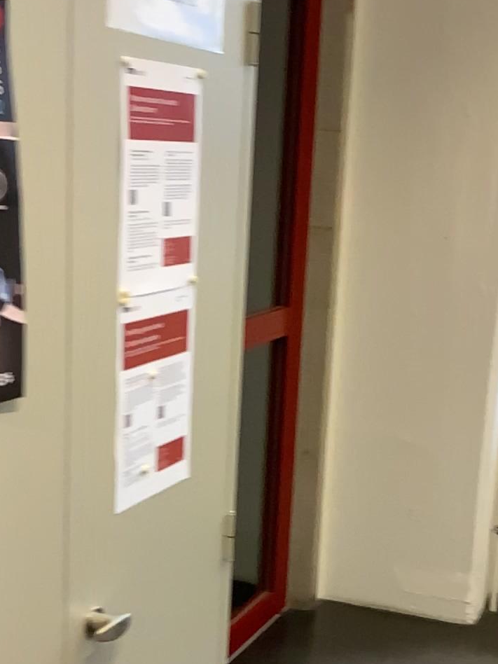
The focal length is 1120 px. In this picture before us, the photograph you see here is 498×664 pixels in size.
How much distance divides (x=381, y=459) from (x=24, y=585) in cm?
266

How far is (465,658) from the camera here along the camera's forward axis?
11.8ft

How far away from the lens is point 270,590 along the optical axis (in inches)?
150

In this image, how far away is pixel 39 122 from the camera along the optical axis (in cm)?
124

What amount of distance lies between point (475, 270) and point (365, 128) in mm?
588

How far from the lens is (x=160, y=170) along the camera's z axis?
1.53 meters

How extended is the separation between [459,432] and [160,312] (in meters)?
2.37

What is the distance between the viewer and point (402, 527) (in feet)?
12.7

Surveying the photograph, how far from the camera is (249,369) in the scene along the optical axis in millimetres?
3745

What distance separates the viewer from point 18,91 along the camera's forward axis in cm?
121

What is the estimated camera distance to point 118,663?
61.5 inches

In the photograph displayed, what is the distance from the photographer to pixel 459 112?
3.62 meters

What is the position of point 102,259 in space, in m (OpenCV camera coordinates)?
(-0.18, -0.09, 1.38)

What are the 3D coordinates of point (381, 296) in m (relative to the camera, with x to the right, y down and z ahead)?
(0.45, -0.12, 3.79)

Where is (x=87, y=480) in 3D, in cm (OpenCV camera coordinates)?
(-21, 19, 142)
